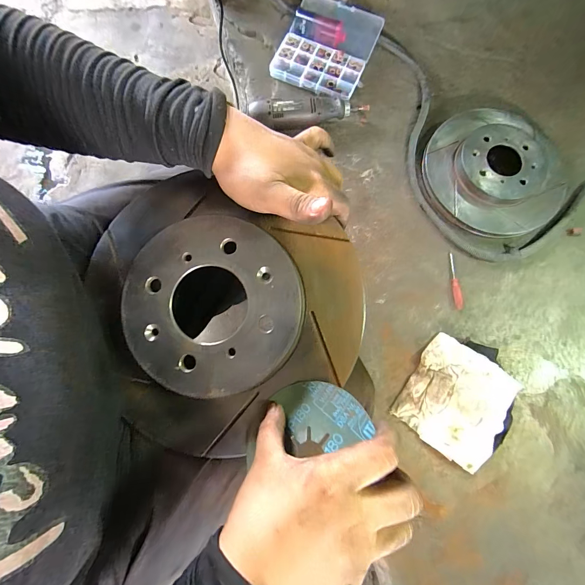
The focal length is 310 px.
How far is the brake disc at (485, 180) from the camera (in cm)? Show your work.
Opposite edges: (422, 175), (566, 175)
Real span ≈ 26.1 cm
Apparent span = 566 - 422 = 144 px
Distance = focal length × real span / apparent span = 310 × 26.1 / 144 = 56.2 cm
